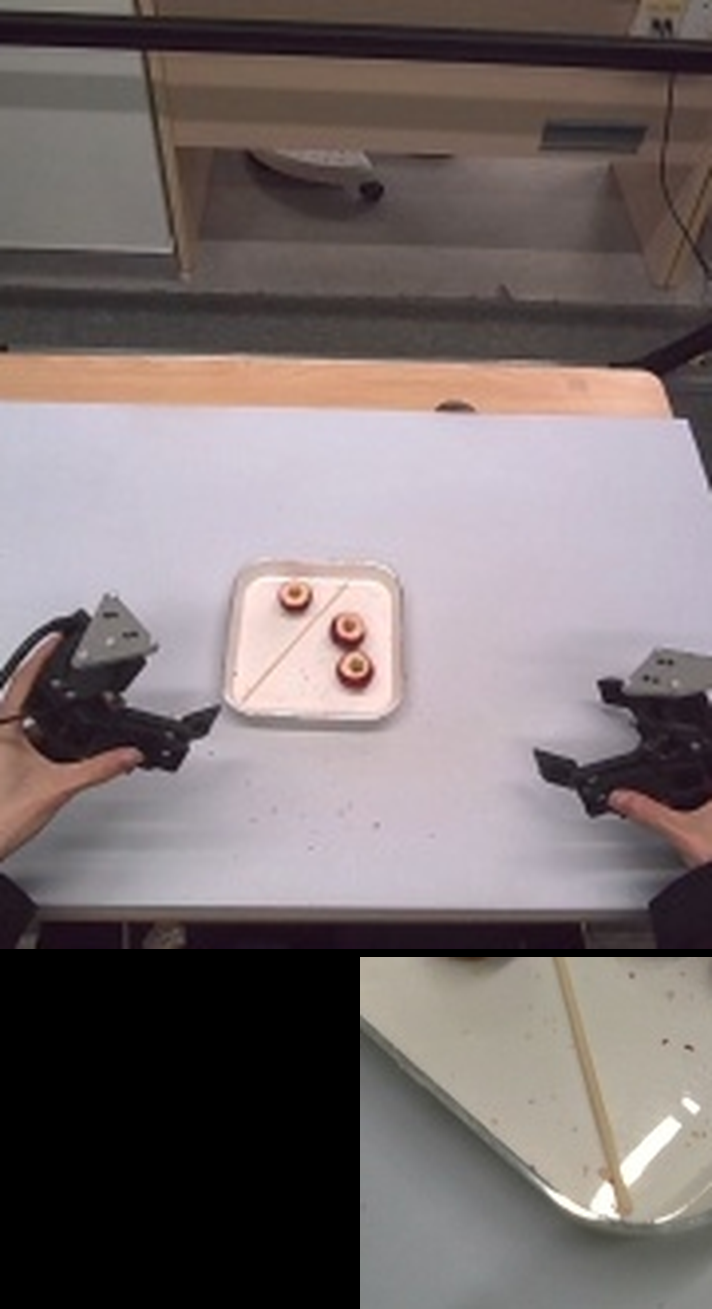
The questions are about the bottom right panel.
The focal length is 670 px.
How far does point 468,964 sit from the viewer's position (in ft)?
0.674

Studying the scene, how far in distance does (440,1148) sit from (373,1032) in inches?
1.33

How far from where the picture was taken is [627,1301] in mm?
153

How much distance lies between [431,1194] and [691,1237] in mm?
64

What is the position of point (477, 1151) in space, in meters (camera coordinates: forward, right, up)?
(0.172, -0.015, -0.005)

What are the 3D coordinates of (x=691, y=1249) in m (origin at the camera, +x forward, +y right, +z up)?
(0.162, 0.037, -0.028)

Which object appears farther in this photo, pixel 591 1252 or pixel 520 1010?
pixel 520 1010

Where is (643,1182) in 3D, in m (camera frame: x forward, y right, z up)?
(0.168, 0.026, -0.012)

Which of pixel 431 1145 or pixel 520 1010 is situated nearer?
pixel 431 1145

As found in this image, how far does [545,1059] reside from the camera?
0.188 m

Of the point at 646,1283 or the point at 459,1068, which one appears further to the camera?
the point at 459,1068

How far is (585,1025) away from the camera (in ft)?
0.641

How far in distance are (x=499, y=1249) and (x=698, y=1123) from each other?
0.063 meters

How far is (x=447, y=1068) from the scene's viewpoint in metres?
0.183

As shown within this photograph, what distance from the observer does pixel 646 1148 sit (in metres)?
0.174

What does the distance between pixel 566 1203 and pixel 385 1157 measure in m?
0.052

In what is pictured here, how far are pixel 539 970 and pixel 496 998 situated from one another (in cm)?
1.7

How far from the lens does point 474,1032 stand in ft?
0.626

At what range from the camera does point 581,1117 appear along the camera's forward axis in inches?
7.00

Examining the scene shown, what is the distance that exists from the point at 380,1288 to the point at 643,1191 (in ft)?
0.224

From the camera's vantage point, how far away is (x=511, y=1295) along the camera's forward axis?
0.151m
